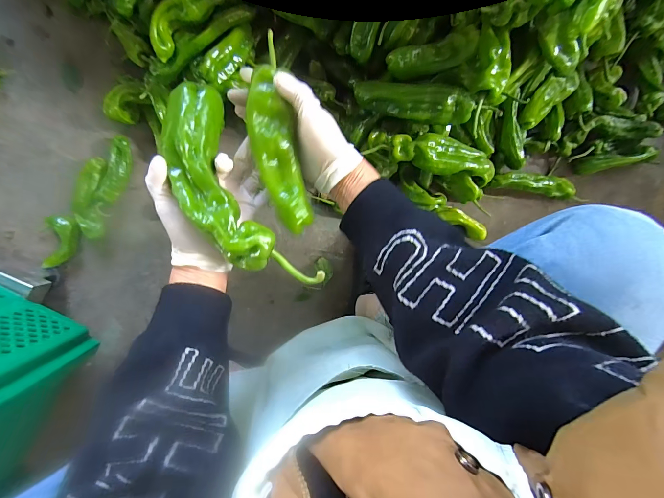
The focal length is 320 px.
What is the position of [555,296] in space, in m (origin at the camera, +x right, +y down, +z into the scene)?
(0.183, 0.039, 0.262)

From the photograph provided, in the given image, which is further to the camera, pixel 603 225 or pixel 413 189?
pixel 413 189

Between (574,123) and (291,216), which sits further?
(574,123)

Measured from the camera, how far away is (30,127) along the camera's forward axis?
62.3 cm

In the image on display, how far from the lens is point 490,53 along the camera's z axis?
17.00 inches

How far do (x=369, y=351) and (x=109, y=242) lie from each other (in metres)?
0.58

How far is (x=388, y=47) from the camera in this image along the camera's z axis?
19.61 inches

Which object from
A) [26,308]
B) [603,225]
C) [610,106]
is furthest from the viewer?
[610,106]

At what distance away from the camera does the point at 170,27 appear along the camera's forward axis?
0.48 m

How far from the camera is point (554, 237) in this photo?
30.7 cm

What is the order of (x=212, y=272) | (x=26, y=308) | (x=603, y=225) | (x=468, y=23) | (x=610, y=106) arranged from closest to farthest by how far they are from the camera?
(x=603, y=225)
(x=212, y=272)
(x=468, y=23)
(x=26, y=308)
(x=610, y=106)

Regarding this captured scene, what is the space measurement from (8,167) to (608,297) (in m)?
0.99

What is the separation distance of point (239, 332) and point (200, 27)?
1.814ft

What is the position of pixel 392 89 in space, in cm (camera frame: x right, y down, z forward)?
(9.5, -25.0, 50.3)

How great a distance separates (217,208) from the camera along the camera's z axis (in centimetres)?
31.7

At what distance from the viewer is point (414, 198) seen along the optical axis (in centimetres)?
60.7

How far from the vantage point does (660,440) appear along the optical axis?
10.0cm

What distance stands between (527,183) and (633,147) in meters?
0.23

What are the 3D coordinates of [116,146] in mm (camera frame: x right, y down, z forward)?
(-419, -200, 621)

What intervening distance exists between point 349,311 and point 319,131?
399mm

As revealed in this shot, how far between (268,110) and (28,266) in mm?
617

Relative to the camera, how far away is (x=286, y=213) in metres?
0.35

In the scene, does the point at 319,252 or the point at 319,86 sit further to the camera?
the point at 319,252
